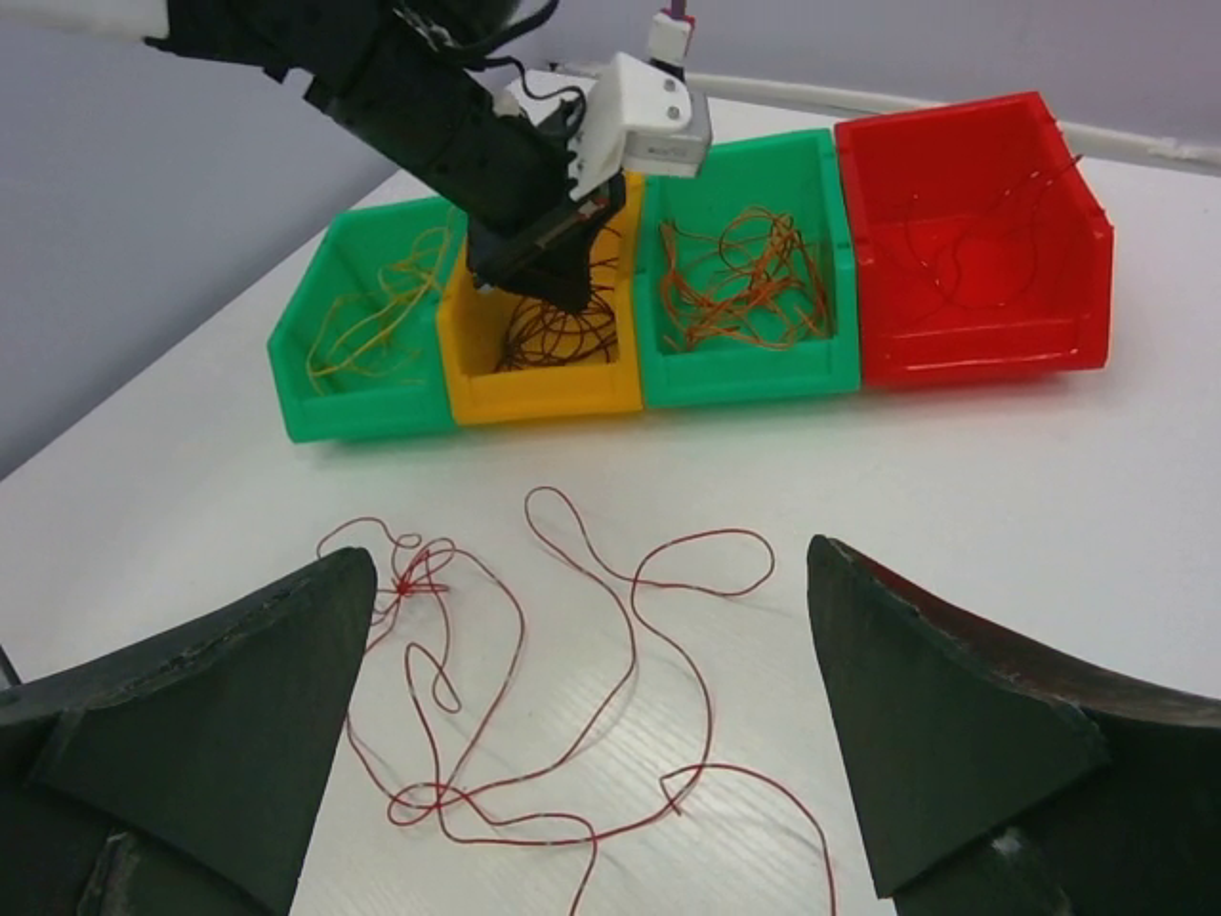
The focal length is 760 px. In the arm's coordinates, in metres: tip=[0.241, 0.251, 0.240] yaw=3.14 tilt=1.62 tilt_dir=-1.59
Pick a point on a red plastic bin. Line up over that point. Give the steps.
Red plastic bin: pixel (981, 229)
Where the gripper would land: (738, 860)
Error right in the image: about 0.204 m
Error up in the image: about 0.350 m
Image right, in the arm's axes = (cos(yaw), sin(yaw)) = (cos(3.14), sin(3.14)) = (-1.000, 0.002)
Image up, in the arm's axes = (-sin(yaw), cos(yaw)) = (-0.002, -1.000)
Move = error right * image right + error up * image up = 0.204 * (-1.000, 0.002) + 0.350 * (-0.002, -1.000) = (-0.205, -0.350) m
New position = tip + move = (0.241, 0.251) + (-0.205, -0.350) = (0.036, -0.099) m
Length of the move = sqrt((-0.205)^2 + (-0.350)^2) = 0.406 m
Lined up to begin with (within 0.02 m)? 0.406 >= 0.02, so no
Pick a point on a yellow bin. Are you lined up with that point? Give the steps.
Yellow bin: pixel (472, 319)
Where the gripper would land: (738, 860)
Error right in the image: about -0.120 m
Error up in the image: about 0.302 m
Image right, in the arm's axes = (cos(yaw), sin(yaw)) = (cos(3.14), sin(3.14)) = (-1.000, 0.002)
Image up, in the arm's axes = (-sin(yaw), cos(yaw)) = (-0.002, -1.000)
Move = error right * image right + error up * image up = -0.120 * (-1.000, 0.002) + 0.302 * (-0.002, -1.000) = (0.119, -0.302) m
New position = tip + move = (0.241, 0.251) + (0.119, -0.302) = (0.360, -0.051) m
Length of the move = sqrt(0.119^2 + (-0.302)^2) = 0.325 m
Lined up (within 0.02 m)? 0.325 >= 0.02, so no
